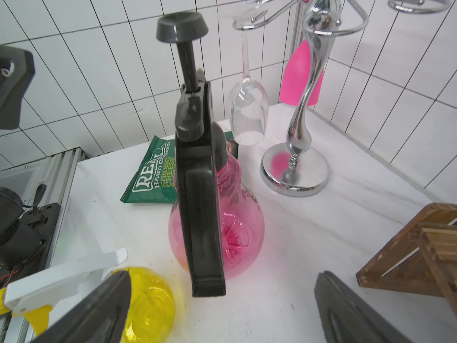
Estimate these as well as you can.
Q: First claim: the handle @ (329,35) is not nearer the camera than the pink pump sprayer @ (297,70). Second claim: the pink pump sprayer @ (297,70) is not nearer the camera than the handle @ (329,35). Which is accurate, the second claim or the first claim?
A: The second claim.
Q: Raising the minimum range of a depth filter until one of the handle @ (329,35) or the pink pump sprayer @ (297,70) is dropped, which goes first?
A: The handle.
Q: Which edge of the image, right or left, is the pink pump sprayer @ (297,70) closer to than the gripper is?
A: Right.
